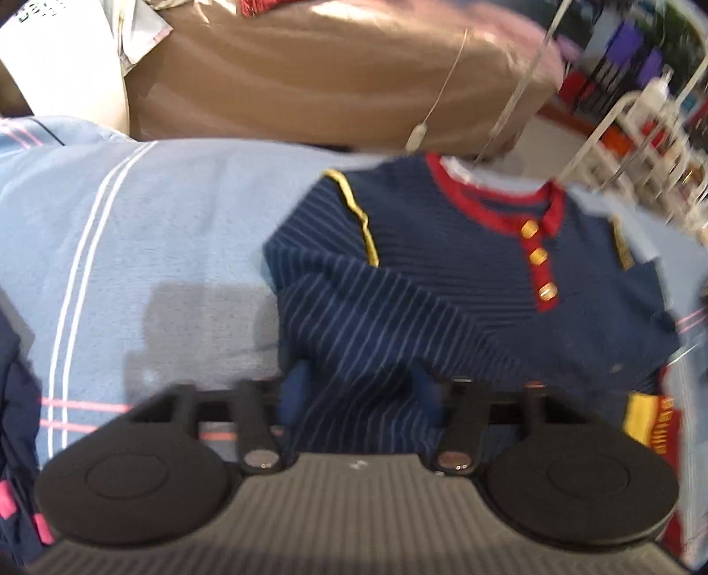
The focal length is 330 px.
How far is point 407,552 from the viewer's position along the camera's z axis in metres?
0.038

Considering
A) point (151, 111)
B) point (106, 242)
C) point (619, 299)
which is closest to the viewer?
point (106, 242)

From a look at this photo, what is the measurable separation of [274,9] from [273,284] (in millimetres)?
751

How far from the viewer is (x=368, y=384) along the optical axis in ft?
0.489

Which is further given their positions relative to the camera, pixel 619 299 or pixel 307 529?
pixel 619 299

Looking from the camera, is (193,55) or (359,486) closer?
(359,486)

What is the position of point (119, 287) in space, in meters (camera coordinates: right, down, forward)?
(-0.148, 0.001, 0.169)

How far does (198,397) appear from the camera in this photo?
8.5 centimetres

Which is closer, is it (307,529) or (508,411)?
(307,529)

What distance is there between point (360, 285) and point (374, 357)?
0.134 ft

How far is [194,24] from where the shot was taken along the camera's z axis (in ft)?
1.754

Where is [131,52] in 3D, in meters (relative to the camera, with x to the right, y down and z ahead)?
(-0.524, -0.545, 0.484)

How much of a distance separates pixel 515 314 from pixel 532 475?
18.9 cm

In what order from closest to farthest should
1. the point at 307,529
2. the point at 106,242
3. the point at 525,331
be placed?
the point at 307,529, the point at 106,242, the point at 525,331

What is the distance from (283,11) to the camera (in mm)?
558

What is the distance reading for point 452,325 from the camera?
0.605 feet

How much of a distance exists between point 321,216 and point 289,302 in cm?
5.8

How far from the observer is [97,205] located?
0.608ft

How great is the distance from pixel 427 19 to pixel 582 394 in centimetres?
87.5

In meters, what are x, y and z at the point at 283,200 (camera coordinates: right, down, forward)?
(-0.051, -0.060, 0.222)

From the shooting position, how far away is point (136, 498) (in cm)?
4.1

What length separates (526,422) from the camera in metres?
0.073

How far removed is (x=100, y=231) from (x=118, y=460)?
0.652 feet
